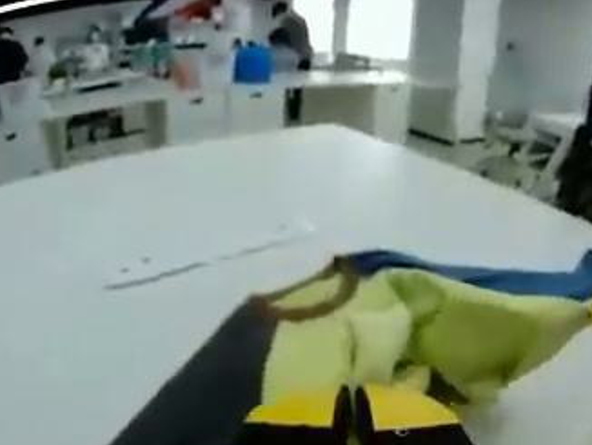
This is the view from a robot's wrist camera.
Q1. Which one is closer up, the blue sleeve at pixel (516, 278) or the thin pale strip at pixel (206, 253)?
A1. In the depth comparison of the blue sleeve at pixel (516, 278) and the thin pale strip at pixel (206, 253), the closer one is the blue sleeve.

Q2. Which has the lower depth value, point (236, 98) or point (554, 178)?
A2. Between point (236, 98) and point (554, 178), the one more in the foreground is point (554, 178).

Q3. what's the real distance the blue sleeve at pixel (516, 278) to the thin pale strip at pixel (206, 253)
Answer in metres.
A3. The distance separating the blue sleeve at pixel (516, 278) and the thin pale strip at pixel (206, 253) is roughly 0.40 metres.

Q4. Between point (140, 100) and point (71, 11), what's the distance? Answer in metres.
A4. Taking depth into account, point (140, 100) and point (71, 11) are 4.62 metres apart.

